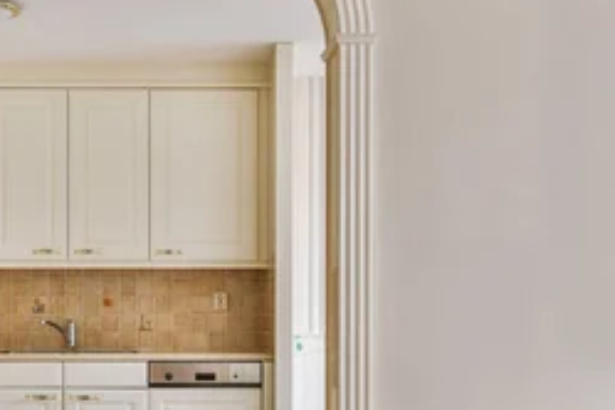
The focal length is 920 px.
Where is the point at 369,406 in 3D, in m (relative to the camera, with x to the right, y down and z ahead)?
(0.19, 0.64, 2.92)

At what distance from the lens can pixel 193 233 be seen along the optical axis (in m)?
5.61

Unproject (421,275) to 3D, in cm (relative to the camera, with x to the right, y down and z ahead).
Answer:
(35, 23, 300)

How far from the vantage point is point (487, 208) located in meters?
3.05

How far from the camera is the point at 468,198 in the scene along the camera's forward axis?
3045 mm

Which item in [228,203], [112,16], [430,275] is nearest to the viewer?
[430,275]

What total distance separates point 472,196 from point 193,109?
9.52ft

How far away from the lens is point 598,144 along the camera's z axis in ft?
10.3

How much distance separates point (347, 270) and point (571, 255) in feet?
2.36

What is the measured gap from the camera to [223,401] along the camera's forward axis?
17.3 ft

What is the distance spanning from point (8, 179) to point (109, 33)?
1162 millimetres

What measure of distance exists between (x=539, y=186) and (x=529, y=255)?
0.73 ft

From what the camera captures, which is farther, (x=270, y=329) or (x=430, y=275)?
(x=270, y=329)

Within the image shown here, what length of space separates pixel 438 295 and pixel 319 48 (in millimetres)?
2848

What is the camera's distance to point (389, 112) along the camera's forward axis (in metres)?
3.02

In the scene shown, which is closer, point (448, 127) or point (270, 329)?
point (448, 127)

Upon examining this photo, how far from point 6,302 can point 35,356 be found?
691mm

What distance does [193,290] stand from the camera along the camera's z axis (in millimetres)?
5851

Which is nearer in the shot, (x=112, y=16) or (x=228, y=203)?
(x=112, y=16)

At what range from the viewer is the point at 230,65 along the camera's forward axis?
5668mm

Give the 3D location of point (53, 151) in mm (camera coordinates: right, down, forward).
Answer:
(-1554, -330, 5473)

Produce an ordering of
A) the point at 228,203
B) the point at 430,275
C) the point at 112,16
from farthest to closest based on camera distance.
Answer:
the point at 228,203, the point at 112,16, the point at 430,275

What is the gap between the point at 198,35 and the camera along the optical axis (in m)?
5.09
